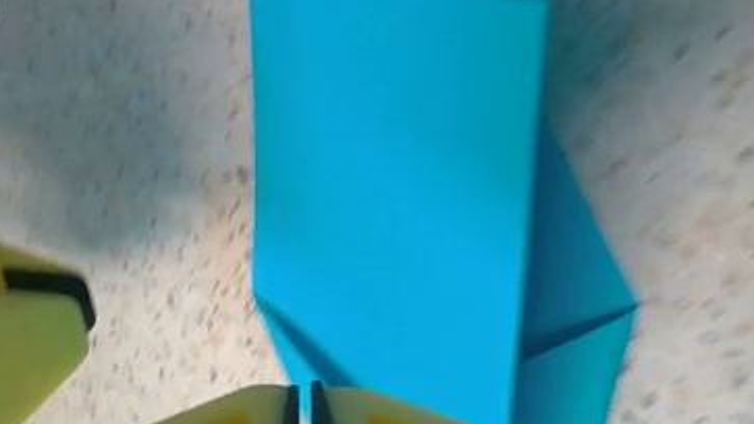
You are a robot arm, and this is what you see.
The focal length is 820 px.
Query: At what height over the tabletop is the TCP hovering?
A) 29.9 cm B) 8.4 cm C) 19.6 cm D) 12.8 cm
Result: B
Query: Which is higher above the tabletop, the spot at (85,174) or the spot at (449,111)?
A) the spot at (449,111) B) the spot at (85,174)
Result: A
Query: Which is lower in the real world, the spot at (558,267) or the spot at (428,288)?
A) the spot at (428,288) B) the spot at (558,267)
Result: B
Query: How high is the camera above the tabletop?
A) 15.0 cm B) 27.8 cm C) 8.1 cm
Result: A
